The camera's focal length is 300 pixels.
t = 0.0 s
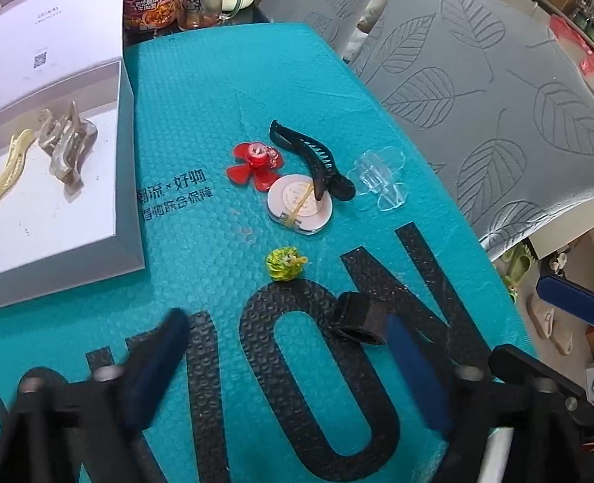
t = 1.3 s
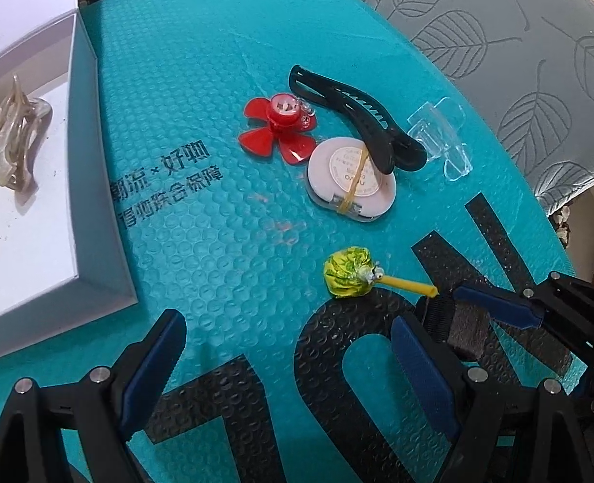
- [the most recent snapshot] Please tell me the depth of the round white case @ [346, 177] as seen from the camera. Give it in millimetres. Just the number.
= 161
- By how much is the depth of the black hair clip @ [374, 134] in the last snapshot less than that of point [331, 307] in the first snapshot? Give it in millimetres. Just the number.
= 62
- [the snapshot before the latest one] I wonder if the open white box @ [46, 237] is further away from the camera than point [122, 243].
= yep
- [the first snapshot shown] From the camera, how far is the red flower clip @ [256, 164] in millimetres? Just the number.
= 245
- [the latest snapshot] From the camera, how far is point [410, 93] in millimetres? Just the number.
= 209
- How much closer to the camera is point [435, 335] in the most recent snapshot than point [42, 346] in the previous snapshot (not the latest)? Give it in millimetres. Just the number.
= 32
